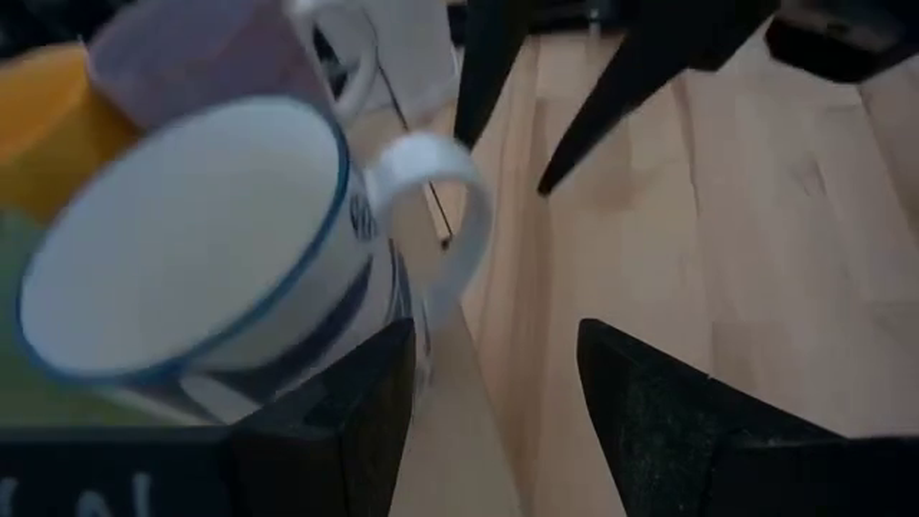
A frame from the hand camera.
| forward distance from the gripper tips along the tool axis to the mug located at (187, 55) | 3.6 inches. |
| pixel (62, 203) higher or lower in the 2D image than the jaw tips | Higher. |
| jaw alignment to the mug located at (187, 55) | Left by 4.5 inches / up by 2.7 inches. |
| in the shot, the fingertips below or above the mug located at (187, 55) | Below. |
